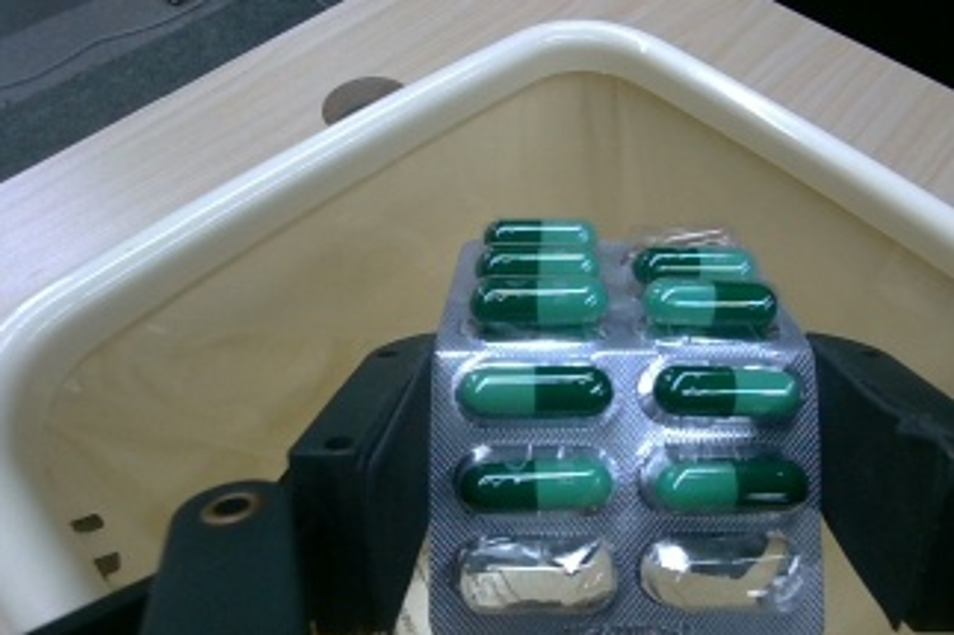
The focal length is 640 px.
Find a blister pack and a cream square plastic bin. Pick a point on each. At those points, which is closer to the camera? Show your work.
Blister pack: at (627, 435), depth ≈ 8.9 cm
Cream square plastic bin: at (140, 394), depth ≈ 11.7 cm
Comparison: 8.9 < 11.7
Closer to the camera: blister pack
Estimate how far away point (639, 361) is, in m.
0.091
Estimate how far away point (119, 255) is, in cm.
10.5
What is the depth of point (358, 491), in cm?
6.7
